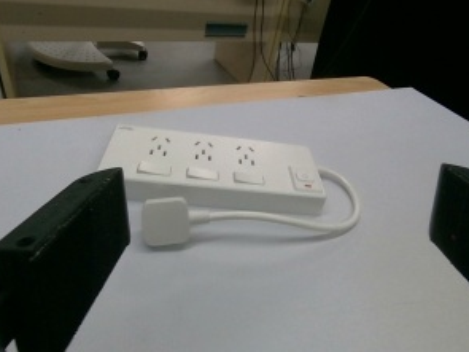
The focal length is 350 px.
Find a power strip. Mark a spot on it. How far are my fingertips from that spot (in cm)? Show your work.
Where the fingertips would meet: pixel (273, 183), depth ≈ 11.4 cm
Power strip: pixel (224, 172), depth ≈ 32.9 cm
Ahead = object depth - fingertip depth = 32.9 - 11.4 = 21.5 cm
Right of the fingertips ≈ -2.7 cm
Down from the fingertips ≈ 0.4 cm
Distance = √(ahead² + right² + down²) = √(21.5² + (-2.7)² + 0.4²) = 21.7 cm
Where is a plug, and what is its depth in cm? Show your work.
Position in the image: (164, 225)
Edge pixels: (142, 222), (189, 222)
Apparent span = 189 - 142 = 47 px
True span ≈ 3.6 cm
Depth = focal length × true span / apparent span = 350 × 3.6 / 47 = 26.8 cm
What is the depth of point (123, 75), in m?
1.87
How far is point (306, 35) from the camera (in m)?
1.77
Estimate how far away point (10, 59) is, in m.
1.35
